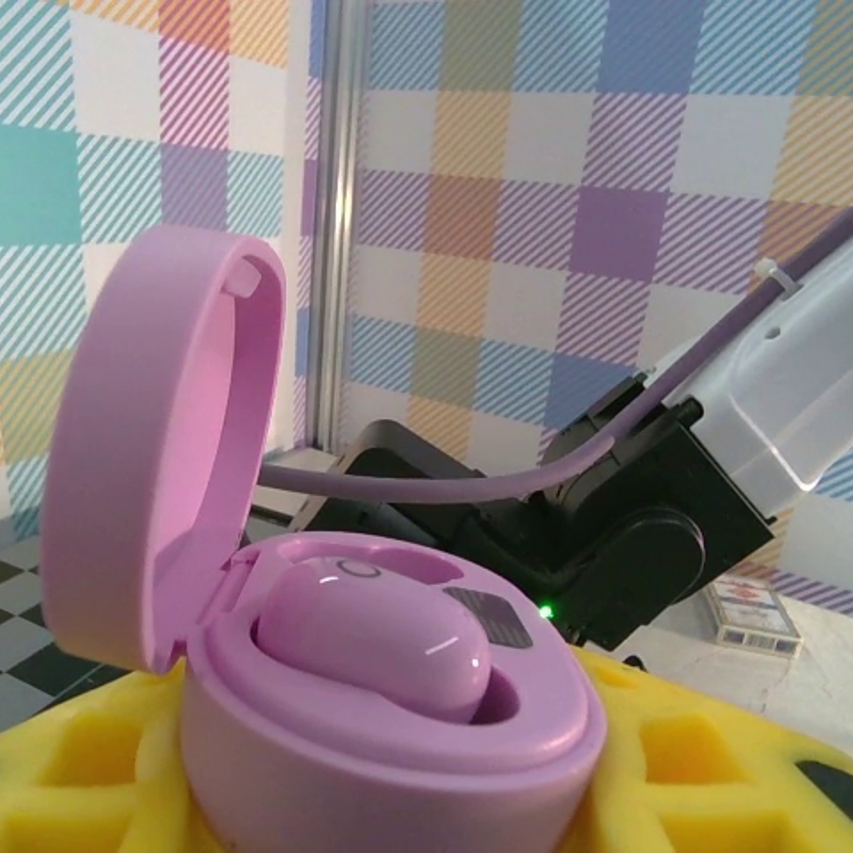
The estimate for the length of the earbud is 21 mm.
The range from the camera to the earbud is 59 mm.
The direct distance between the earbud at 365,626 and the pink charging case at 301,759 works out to 12 mm.
